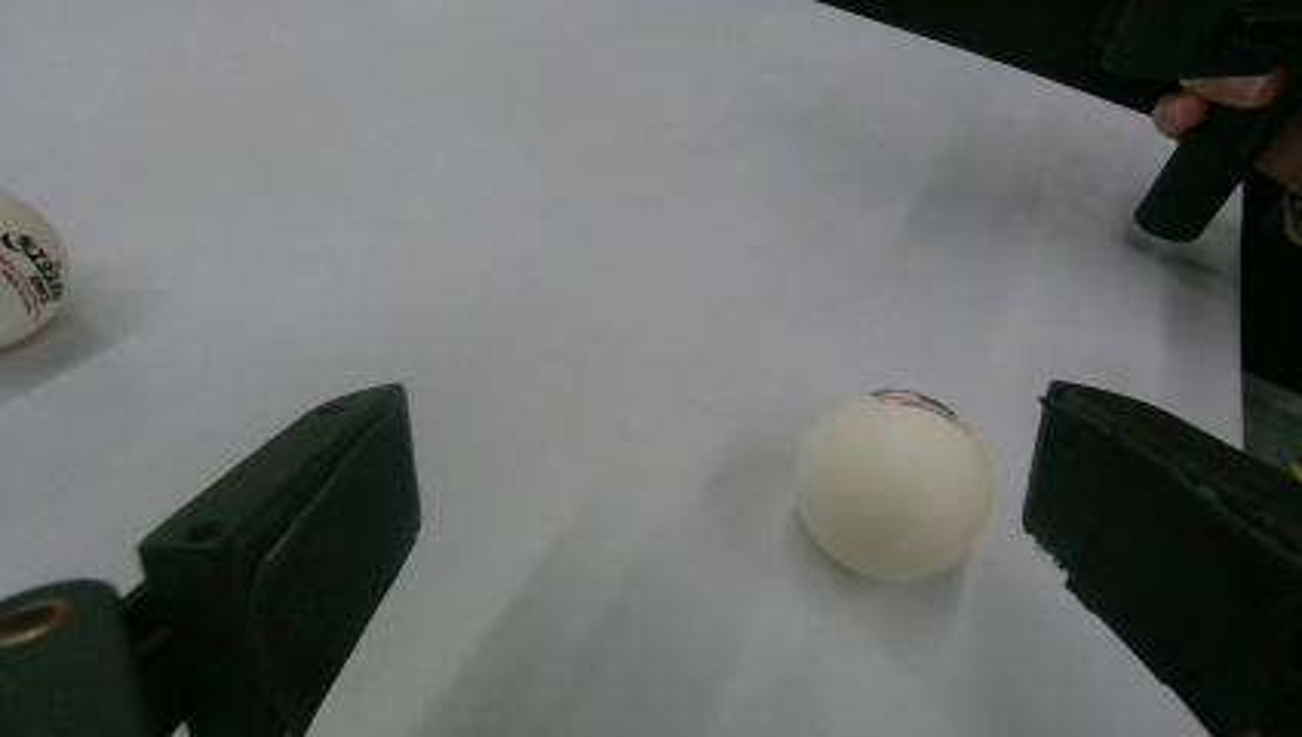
How wide does the white ball at pixel (892, 505) measure in inches? Use a full sentence. -> The white ball at pixel (892, 505) is roughly 1.5 inches across.
Tell me how far into the scene the white ball at pixel (892, 505) sits, measured from the camera. Measure in inches. Use a full sentence. -> Looking through the camera, the white ball at pixel (892, 505) is about 5.2 inches away.
